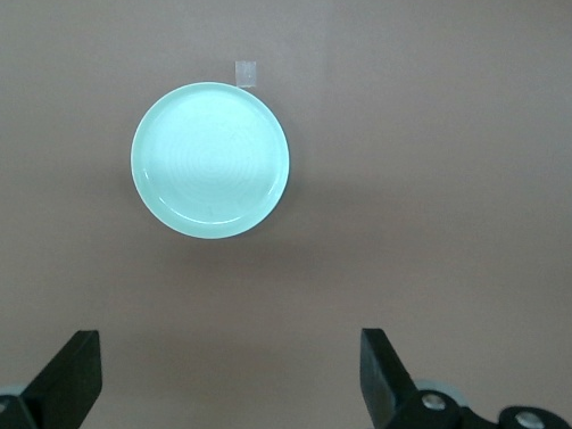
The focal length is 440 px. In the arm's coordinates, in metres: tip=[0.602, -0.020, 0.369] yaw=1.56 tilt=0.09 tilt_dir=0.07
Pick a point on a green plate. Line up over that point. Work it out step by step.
Green plate: at (210, 158)
Spot straight below the gripper: (247, 168)
Error right in the picture ≈ -0.043 m
Error up in the picture ≈ 0.013 m
Picture right, in the arm's axes = (cos(yaw), sin(yaw)) = (cos(1.56), sin(1.56)) = (0.011, 1.000)
Picture up, in the arm's axes = (-sin(yaw), cos(yaw)) = (-1.000, 0.011)
Move = error right × picture right + error up × picture up = -0.043 × (0.011, 1.000) + 0.013 × (-1.000, 0.011) = (-0.013, -0.043) m
New position = tip + move = (0.602, -0.020) + (-0.013, -0.043) = (0.589, -0.063) m
Length of the move = √((-0.013)² + (-0.043)²) = 0.045 m
Already lined up (within 0.02 m)? 0.045 ≥ 0.02, so no
